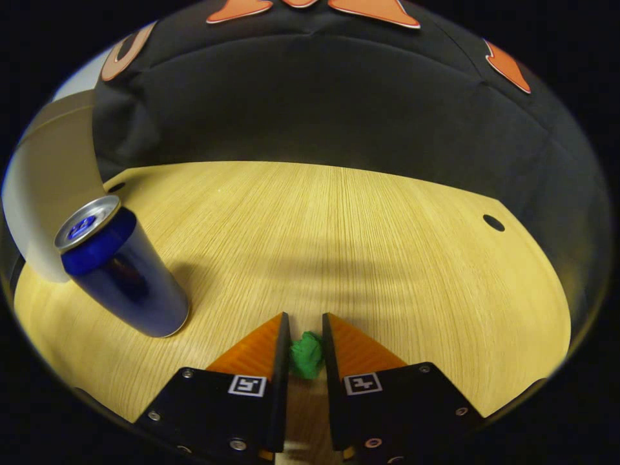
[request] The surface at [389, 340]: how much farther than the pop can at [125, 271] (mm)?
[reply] 58 mm.
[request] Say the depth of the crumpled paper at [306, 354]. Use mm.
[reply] 111 mm.
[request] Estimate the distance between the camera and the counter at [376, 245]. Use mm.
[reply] 224 mm.
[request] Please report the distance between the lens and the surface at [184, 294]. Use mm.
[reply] 146 mm.
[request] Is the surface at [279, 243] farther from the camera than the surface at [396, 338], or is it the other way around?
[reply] The surface at [279, 243].
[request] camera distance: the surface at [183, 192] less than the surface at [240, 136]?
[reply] Yes.
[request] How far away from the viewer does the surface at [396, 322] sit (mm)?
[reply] 149 mm.
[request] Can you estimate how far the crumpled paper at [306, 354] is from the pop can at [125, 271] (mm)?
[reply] 124 mm.
